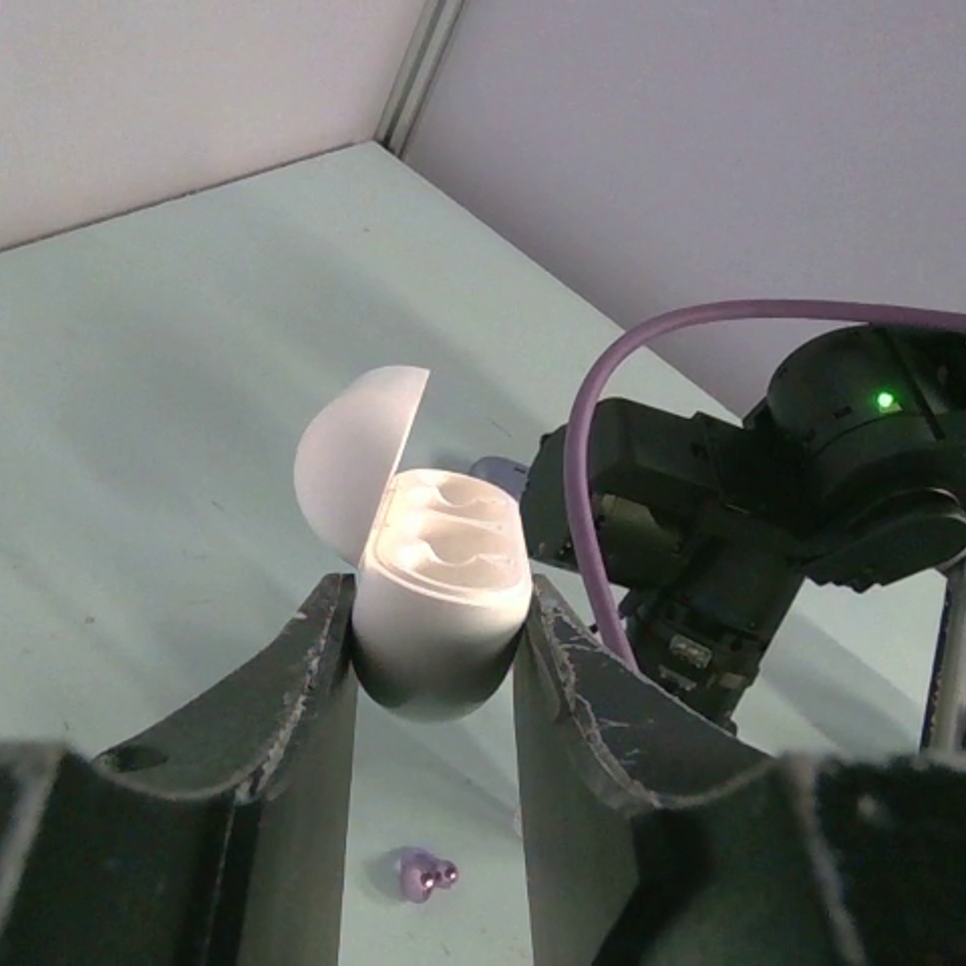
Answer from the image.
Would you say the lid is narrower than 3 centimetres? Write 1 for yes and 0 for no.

1

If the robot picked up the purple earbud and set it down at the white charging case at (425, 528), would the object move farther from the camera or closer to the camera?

Closer.

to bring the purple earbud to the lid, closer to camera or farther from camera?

Closer.

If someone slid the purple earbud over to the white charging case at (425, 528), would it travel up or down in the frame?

Up.

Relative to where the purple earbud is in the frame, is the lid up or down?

Up.

